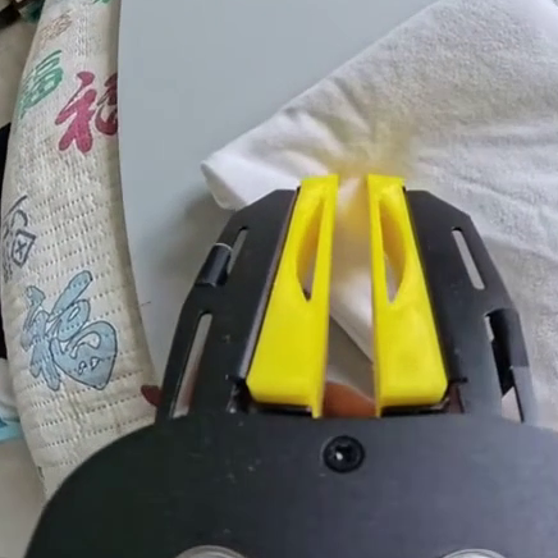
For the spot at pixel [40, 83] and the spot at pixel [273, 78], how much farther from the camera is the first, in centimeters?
8.0 cm.

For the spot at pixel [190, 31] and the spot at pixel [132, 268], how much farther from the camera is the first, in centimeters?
5.8 cm.

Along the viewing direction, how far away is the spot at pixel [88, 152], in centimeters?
29.8 cm.

